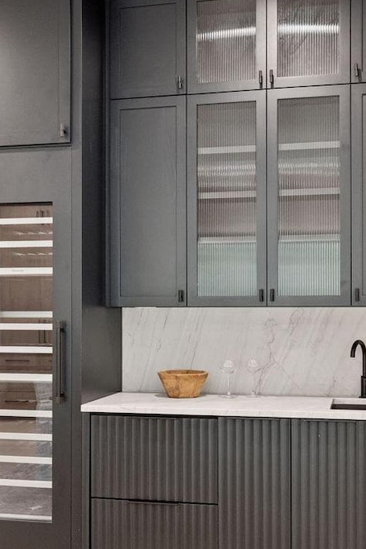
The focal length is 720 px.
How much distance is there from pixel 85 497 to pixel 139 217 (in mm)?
1353

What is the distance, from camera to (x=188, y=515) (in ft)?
10.4

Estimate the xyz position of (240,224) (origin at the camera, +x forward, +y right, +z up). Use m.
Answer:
(3.45, 0.28, 0.24)

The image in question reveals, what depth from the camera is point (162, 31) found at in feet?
11.7

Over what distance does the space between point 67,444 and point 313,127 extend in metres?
1.87

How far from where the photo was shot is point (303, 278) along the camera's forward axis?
11.0 feet

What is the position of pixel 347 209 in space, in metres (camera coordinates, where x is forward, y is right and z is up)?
(3.32, 0.77, 0.30)

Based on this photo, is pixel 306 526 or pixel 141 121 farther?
pixel 141 121

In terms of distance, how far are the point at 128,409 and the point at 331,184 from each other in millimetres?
1403

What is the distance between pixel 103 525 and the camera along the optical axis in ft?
10.7

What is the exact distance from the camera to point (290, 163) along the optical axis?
11.2 ft

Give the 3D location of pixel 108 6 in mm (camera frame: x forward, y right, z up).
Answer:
(3653, -372, 1351)

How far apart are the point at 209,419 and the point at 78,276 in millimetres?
881

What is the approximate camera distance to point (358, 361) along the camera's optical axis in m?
3.57

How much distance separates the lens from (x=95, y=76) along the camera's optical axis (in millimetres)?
3507

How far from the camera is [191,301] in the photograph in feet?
11.5

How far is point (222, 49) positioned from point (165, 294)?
4.00 ft

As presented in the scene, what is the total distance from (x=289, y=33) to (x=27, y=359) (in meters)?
1.97

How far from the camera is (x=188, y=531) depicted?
3160 millimetres
